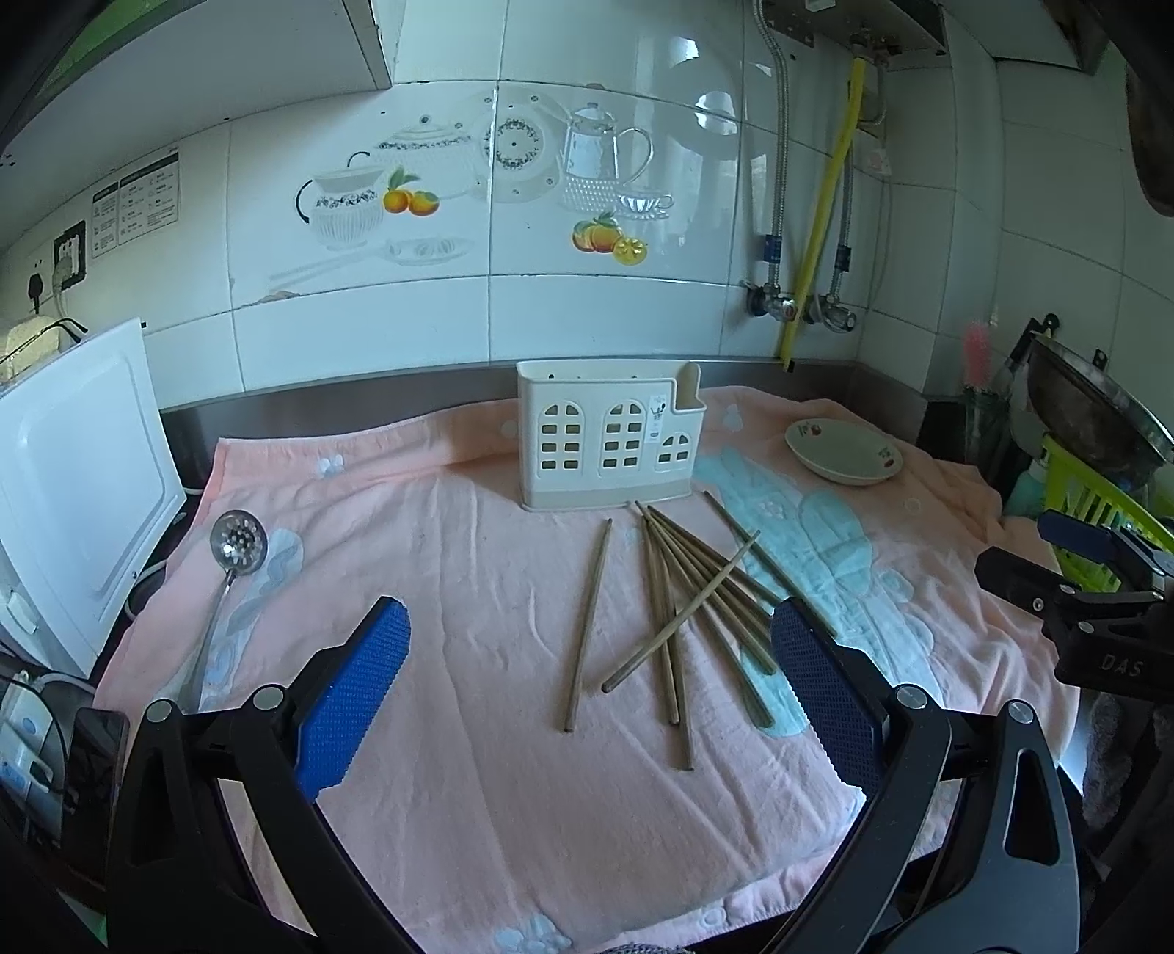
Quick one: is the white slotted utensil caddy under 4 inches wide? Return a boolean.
false
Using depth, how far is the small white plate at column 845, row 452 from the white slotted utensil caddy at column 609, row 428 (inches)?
15.9 inches
